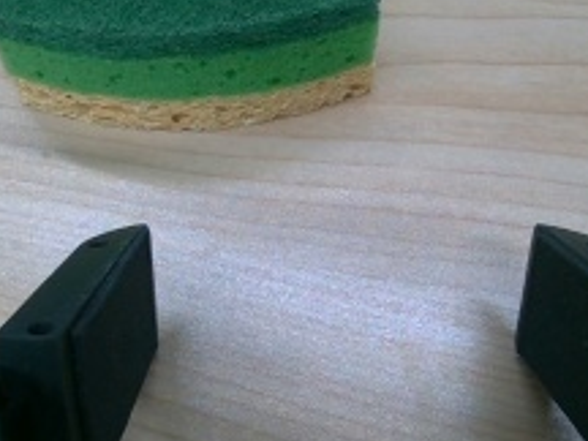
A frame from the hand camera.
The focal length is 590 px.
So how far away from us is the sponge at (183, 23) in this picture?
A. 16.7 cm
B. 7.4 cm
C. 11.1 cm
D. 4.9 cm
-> C. 11.1 cm
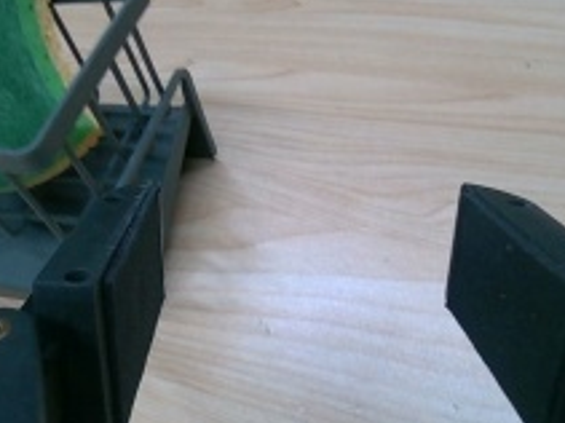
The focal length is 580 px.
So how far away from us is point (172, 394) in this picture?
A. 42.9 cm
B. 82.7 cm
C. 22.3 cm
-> C. 22.3 cm
